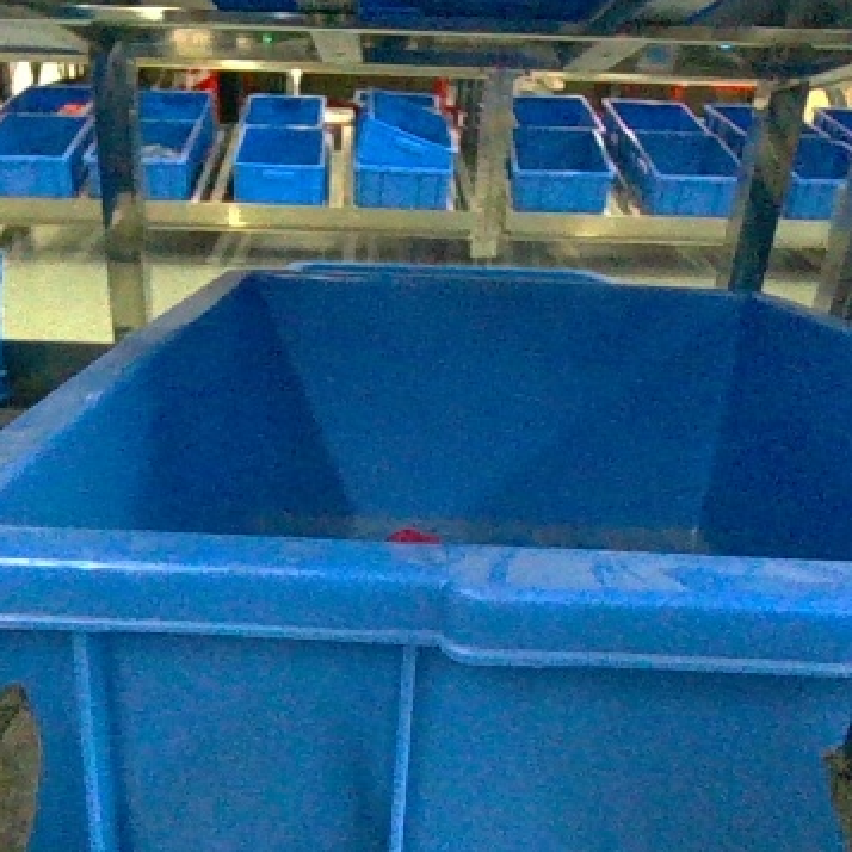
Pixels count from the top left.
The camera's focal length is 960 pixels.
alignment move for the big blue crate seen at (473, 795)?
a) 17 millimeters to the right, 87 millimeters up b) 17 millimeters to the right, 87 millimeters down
b)
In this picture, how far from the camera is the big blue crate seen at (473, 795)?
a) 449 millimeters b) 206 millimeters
b)
